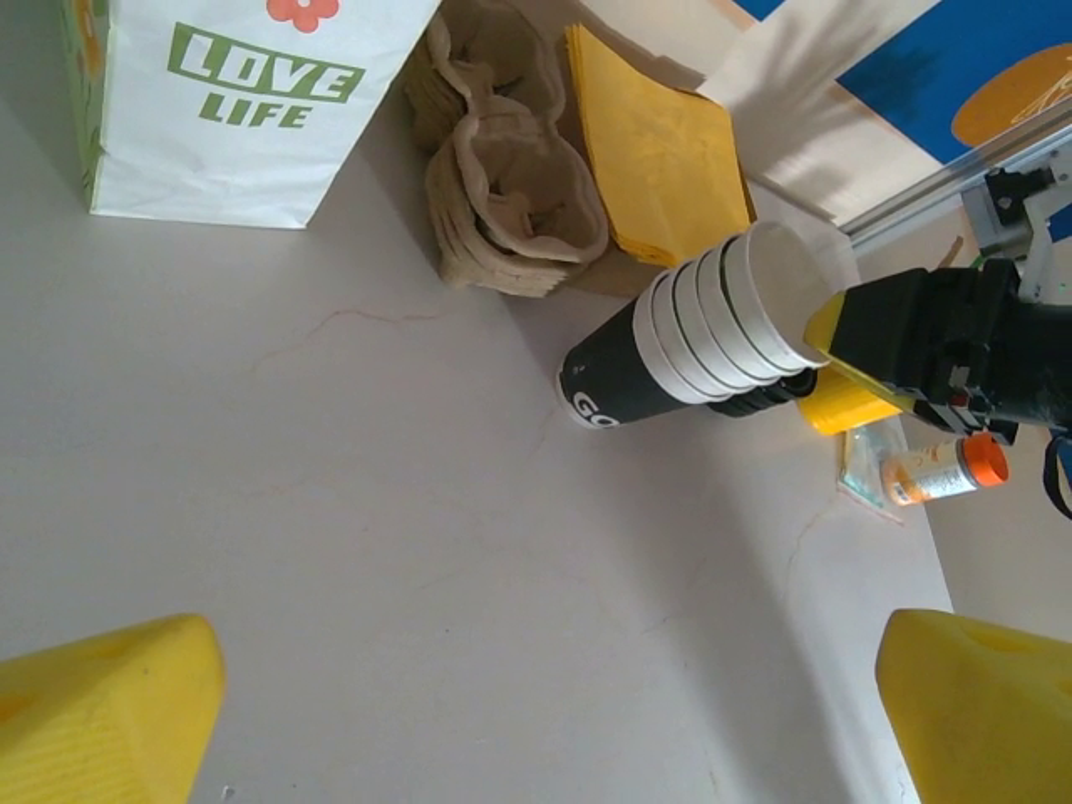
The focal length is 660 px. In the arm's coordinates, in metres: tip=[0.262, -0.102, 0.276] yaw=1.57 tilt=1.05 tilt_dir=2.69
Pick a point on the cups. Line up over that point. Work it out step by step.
Cups: pixel (704, 327)
Spot straight below the gripper: (185, 696)
Error right in the image ≈ 0.198 m
Error up in the image ≈ 0.185 m
Image right, in the arm's axes = (cos(yaw), sin(yaw)) = (cos(1.57), sin(1.57)) = (0.001, 1.000)
Image up, in the arm's axes = (-sin(yaw), cos(yaw)) = (-1.000, 0.001)
Move = error right × image right + error up × image up = 0.198 × (0.001, 1.000) + 0.185 × (-1.000, 0.001) = (-0.185, 0.198) m
Goal = tip + move = (0.262, -0.102) + (-0.185, 0.198) = (0.077, 0.096) m
Distance to move = √((-0.185)² + 0.198²) = 0.271 m
Already lined up (within 0.02 m)? 0.271 ≥ 0.02, so no
